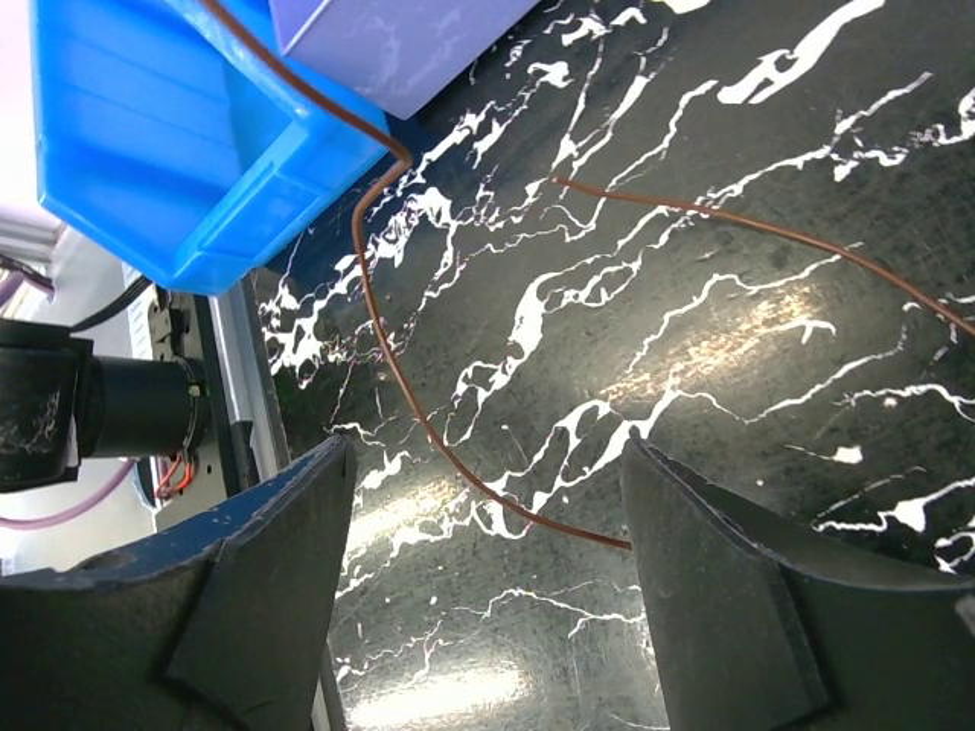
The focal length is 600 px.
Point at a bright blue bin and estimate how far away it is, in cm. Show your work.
Pixel: (180, 156)
Edge pixels: (34, 37), (291, 237)
Span in the image = sqrt((291 - 34)^2 + (237 - 37)^2) = 326 px
Real span: about 17.9 cm
Depth = focal length * real span / span in the image = 600 * 17.9 / 326 = 32.9 cm
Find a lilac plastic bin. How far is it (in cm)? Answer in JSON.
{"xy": [393, 52], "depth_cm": 25.0}
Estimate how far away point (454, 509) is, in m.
0.259
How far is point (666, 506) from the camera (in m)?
0.110
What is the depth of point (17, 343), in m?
0.291
